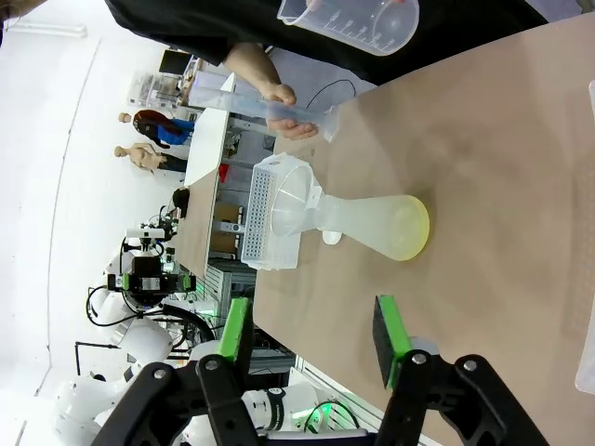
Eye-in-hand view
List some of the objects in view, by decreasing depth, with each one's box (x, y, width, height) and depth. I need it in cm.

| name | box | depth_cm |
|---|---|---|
| mannequin | [114, 143, 73, 30] | 366.0 |
| mannequin | [118, 110, 76, 39] | 352.4 |
| white plastic basket | [241, 153, 66, 117] | 98.9 |

